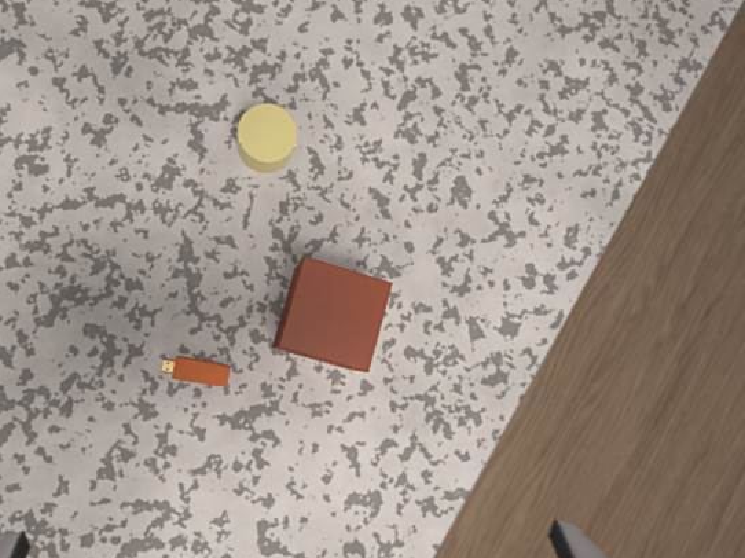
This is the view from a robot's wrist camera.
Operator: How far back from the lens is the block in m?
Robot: 0.320 meters
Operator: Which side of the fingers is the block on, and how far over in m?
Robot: right 0.022 meters
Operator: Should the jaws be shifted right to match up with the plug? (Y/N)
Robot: N
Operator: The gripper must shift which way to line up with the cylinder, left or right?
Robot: left
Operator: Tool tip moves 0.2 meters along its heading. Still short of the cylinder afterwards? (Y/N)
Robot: Y
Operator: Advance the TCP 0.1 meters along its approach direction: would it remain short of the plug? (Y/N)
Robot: Y
